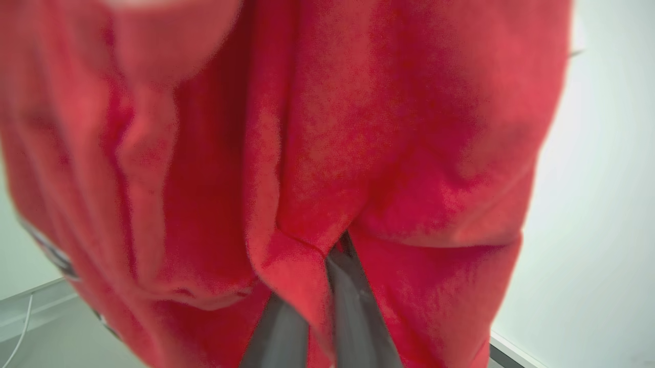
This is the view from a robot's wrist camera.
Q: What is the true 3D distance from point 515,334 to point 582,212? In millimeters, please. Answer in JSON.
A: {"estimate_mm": 298}
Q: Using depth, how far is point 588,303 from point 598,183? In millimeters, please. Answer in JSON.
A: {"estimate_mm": 214}
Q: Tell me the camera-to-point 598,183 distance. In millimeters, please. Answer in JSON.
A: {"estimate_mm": 339}
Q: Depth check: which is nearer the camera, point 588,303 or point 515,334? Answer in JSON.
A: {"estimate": "point 588,303"}
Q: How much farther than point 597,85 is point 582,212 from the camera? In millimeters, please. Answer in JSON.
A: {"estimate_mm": 77}
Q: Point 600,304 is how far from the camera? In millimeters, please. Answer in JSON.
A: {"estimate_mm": 386}
